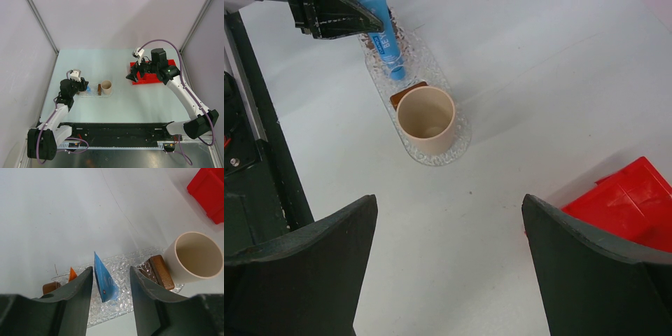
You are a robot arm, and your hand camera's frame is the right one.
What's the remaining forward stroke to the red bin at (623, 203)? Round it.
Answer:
around 5 inches
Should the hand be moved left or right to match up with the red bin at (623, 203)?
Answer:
right
